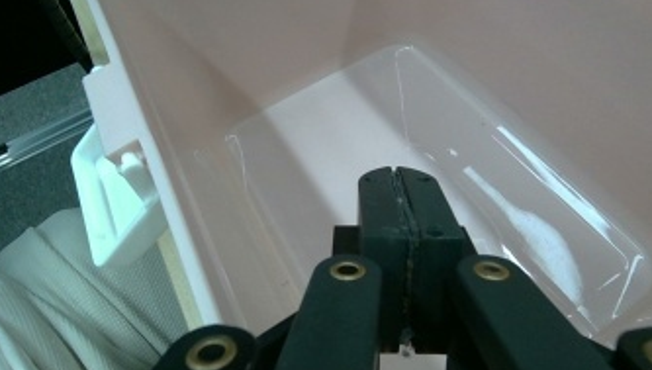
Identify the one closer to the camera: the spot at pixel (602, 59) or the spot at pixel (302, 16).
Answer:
The spot at pixel (602, 59)
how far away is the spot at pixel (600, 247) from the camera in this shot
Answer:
186 mm
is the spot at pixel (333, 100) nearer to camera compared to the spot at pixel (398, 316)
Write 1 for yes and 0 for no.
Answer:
0
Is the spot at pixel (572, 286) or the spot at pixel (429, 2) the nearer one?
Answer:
The spot at pixel (572, 286)
